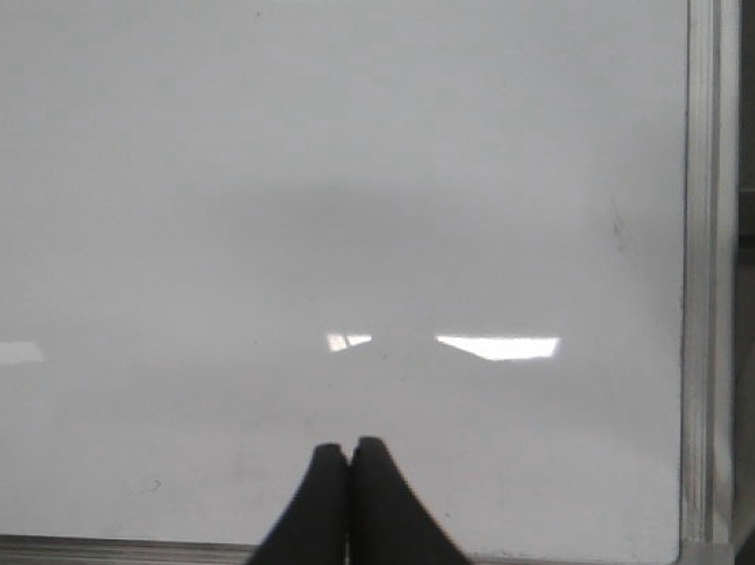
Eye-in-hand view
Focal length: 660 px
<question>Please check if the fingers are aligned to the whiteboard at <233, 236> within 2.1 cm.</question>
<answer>No.</answer>
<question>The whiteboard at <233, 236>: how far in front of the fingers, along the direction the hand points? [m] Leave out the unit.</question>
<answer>0.183</answer>
